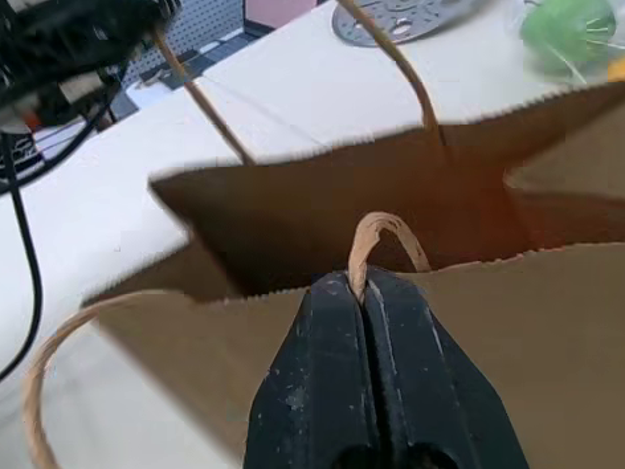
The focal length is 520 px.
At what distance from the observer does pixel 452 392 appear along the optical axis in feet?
0.21

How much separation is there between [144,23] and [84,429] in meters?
0.27

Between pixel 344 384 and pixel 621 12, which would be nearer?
pixel 344 384

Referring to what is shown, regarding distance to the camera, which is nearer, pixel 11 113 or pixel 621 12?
pixel 11 113

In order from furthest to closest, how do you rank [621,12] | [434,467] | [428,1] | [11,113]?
[428,1], [621,12], [11,113], [434,467]

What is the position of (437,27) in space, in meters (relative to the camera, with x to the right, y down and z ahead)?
(0.140, -0.233, 0.584)

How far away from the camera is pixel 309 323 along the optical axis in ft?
0.24

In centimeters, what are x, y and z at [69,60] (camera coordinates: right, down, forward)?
(-9.4, -6.7, 19.8)

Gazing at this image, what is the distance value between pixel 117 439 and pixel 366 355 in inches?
12.01

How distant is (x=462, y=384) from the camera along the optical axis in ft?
0.22

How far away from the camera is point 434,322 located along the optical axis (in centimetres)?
7.6

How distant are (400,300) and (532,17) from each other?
1.458ft

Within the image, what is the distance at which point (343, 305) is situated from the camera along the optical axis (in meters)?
0.08

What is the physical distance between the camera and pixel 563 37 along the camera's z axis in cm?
42.7

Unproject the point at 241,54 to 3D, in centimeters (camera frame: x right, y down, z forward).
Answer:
(-9.4, -23.9, 68.9)

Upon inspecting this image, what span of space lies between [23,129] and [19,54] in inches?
1.31

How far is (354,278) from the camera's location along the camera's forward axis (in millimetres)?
89

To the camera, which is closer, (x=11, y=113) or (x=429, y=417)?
(x=429, y=417)

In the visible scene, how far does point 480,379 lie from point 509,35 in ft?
1.75

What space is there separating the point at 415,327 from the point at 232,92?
0.59 metres

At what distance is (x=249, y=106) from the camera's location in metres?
0.59

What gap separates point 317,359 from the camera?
0.07 meters

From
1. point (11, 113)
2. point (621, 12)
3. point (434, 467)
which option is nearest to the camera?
point (434, 467)
